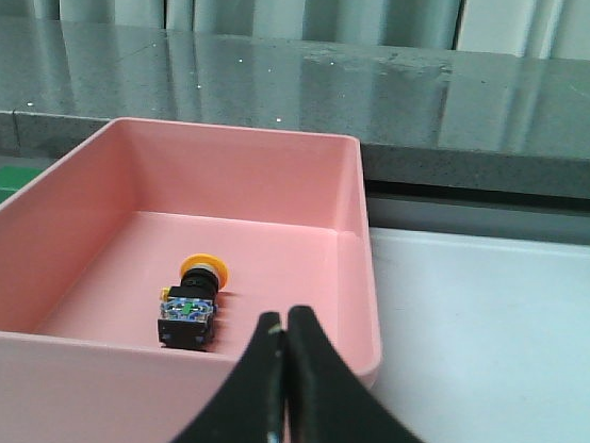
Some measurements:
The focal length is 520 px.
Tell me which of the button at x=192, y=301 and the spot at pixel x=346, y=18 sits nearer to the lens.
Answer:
Pretty sure it's the button at x=192, y=301.
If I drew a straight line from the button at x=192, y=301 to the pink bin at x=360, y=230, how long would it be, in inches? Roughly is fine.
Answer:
The distance is about 5 inches.
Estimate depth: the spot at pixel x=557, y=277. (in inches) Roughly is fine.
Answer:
The spot at pixel x=557, y=277 sits about 20 inches away.
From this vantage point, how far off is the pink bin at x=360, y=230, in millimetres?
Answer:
Looks like 361 millimetres.
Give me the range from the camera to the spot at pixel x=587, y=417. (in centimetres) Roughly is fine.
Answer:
Maybe 35 centimetres.
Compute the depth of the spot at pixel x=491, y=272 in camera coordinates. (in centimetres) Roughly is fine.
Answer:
Estimated at 51 centimetres.
